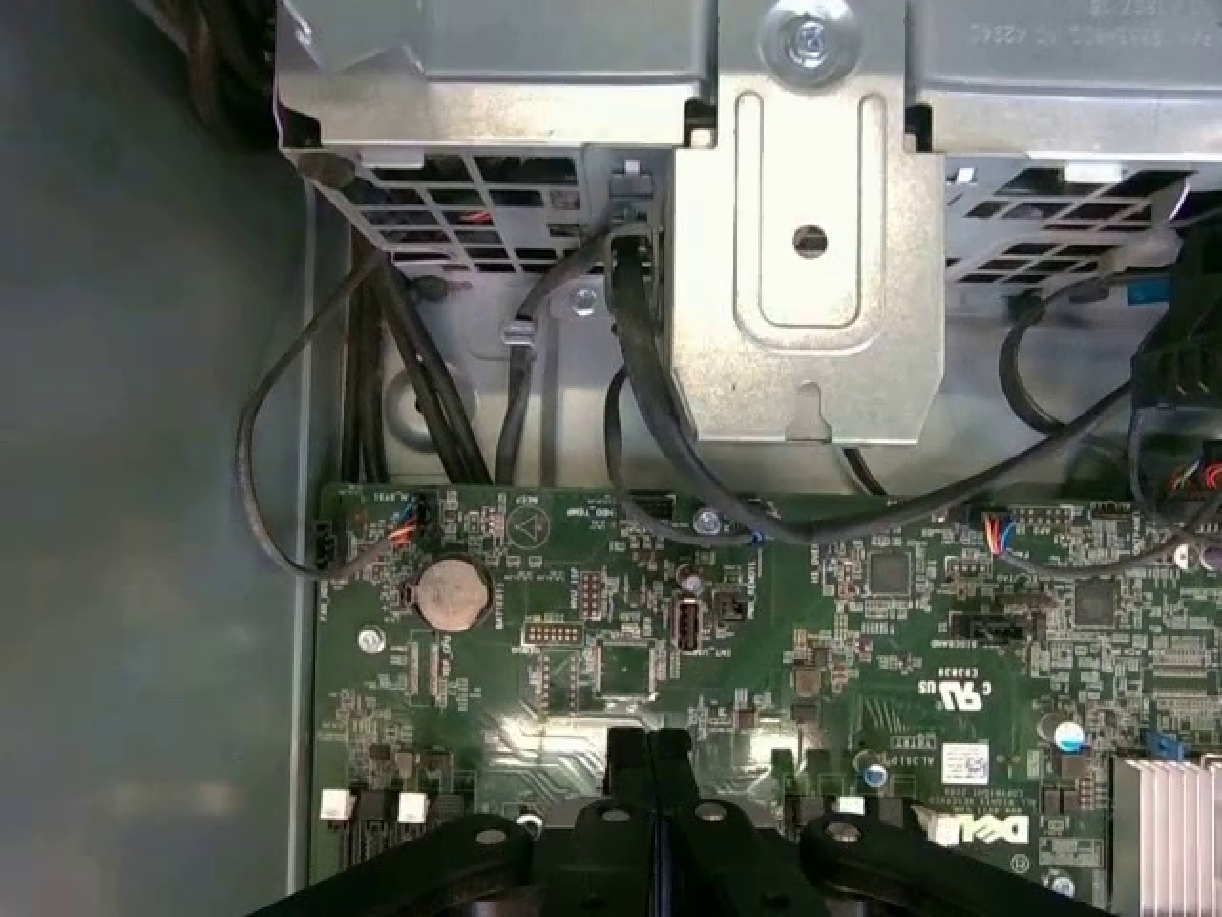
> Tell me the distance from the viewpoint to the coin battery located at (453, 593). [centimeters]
21 cm, roughly.
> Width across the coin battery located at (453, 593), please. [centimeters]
About 2 cm across.
